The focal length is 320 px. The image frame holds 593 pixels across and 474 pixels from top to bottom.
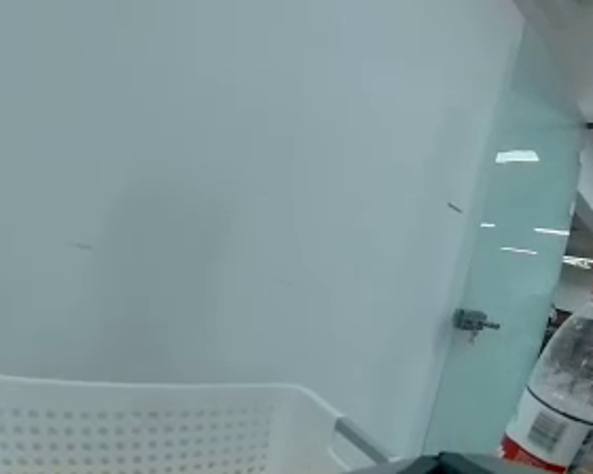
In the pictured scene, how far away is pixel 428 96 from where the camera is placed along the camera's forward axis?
1.003 m

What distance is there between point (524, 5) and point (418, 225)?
165.6 centimetres

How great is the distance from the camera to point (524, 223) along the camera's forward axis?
1.172 meters

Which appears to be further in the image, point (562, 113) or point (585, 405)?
point (562, 113)

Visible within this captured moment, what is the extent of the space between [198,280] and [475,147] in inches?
41.57

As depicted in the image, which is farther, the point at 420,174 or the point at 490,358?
the point at 490,358

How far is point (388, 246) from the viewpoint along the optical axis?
38.93 inches

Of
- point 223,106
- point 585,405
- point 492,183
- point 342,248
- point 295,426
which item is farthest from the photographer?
point 492,183

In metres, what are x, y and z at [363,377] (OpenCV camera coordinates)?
(0.195, 0.459, 0.978)

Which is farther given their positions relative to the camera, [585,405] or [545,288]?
[545,288]

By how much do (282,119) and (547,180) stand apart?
4.133 ft

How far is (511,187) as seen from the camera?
3.680 feet

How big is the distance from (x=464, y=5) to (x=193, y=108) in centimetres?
105.9

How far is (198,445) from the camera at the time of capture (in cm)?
31.7

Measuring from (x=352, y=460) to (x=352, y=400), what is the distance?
782 mm

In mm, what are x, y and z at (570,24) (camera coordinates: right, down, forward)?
(1684, -1647, 1545)

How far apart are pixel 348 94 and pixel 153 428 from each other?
0.878 m

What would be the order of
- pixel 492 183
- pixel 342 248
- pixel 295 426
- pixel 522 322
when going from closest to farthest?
pixel 295 426 → pixel 342 248 → pixel 492 183 → pixel 522 322

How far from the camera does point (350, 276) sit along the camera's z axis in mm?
942

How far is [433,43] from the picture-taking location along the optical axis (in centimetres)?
99.2

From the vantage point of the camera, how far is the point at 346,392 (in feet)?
3.130

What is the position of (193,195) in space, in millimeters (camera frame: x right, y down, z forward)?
(-231, -93, 777)

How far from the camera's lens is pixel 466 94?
1069 millimetres
